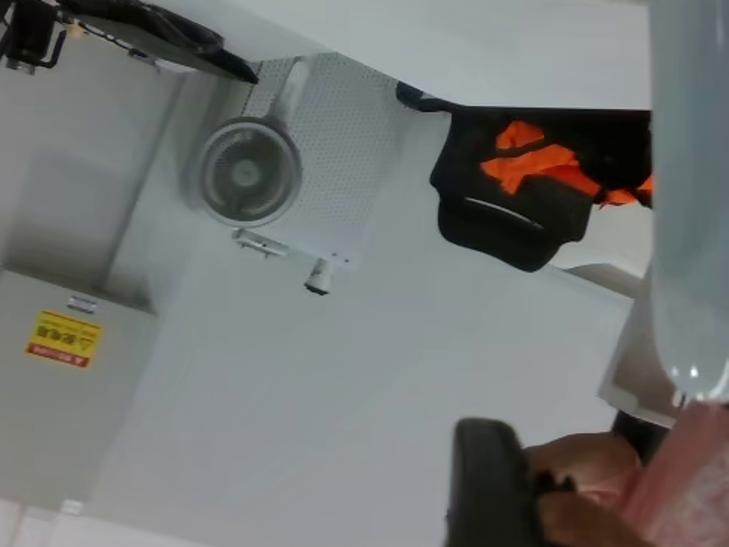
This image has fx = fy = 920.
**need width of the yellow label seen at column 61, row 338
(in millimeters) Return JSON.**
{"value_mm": 166}

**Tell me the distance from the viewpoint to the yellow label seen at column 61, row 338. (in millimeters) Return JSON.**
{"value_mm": 2418}

